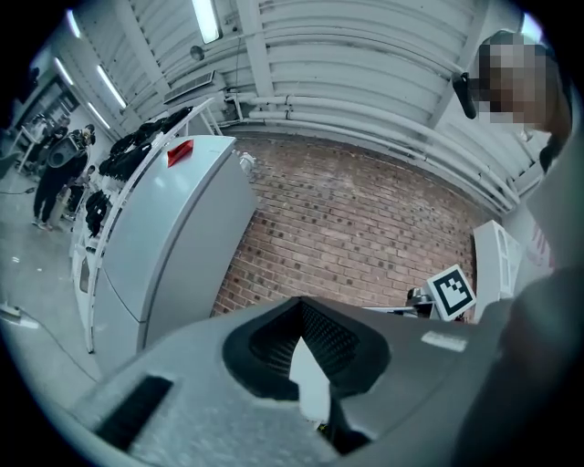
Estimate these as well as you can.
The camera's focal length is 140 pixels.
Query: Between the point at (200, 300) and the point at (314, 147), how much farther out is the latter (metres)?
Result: It's 0.706 metres deeper.
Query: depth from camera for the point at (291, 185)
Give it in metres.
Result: Looks like 1.154 metres.
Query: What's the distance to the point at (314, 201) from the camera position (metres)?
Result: Estimated at 1.082 metres.
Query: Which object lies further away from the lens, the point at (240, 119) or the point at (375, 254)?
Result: The point at (240, 119) is more distant.
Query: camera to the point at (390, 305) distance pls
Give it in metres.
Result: Close to 0.761 metres.
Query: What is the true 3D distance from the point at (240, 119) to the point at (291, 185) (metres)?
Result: Approximately 1.191 metres.
